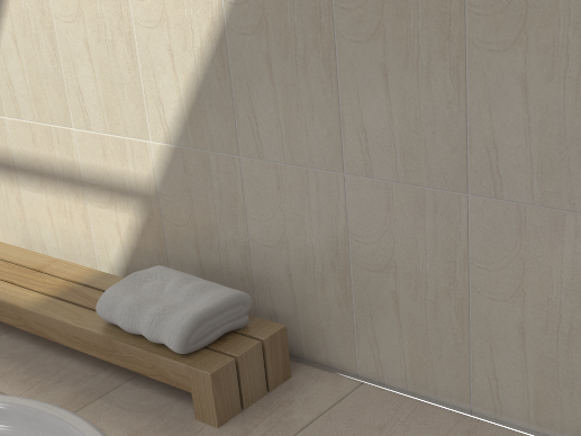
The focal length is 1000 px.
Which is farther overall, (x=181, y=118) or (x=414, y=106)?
(x=181, y=118)

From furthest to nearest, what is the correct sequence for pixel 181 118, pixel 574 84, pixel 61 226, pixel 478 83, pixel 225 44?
pixel 61 226 > pixel 181 118 > pixel 225 44 > pixel 478 83 > pixel 574 84

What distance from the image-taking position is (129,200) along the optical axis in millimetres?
2662

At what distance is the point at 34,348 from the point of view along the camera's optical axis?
261 cm

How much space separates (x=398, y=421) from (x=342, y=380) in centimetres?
23

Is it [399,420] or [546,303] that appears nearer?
[546,303]

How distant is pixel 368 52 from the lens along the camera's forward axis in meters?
2.01

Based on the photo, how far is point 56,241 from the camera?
9.68 ft

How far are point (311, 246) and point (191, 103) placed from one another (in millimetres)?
450

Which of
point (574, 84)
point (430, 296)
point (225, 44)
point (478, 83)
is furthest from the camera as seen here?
point (225, 44)

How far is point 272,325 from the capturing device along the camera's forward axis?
2.32 m

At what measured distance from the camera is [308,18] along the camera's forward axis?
2081 mm

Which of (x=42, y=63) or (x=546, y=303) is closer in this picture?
(x=546, y=303)

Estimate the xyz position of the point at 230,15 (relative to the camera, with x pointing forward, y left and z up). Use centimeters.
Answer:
(221, 13, 44)

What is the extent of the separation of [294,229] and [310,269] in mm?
99

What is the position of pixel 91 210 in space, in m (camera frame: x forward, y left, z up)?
(2.79, 0.56, 0.02)

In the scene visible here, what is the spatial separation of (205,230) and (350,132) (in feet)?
1.86

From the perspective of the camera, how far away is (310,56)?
211 centimetres

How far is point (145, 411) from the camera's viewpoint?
2.27 meters

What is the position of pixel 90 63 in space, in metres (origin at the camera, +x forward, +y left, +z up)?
(2.58, 0.51, 0.39)

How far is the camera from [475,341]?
6.82 feet

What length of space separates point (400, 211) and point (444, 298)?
20 centimetres

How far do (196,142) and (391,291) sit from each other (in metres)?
0.62
